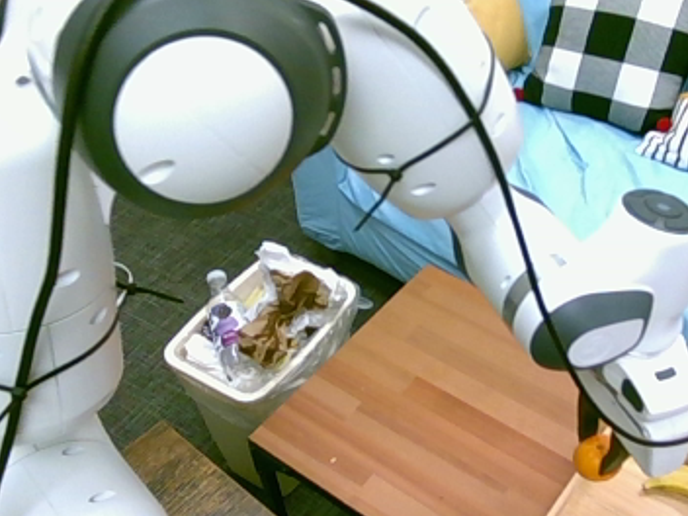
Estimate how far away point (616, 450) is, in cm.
84.4
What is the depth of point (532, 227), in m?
0.701
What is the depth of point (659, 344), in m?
0.723
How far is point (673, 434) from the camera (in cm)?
73.7
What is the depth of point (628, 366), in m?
0.732
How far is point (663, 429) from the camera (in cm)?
73.2
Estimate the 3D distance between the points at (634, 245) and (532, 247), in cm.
8.6
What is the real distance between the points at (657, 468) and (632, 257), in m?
0.229
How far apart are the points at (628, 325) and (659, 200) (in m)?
0.116
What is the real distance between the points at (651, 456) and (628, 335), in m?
0.158
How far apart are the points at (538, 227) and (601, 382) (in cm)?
20.7
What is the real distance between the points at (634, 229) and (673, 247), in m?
0.034
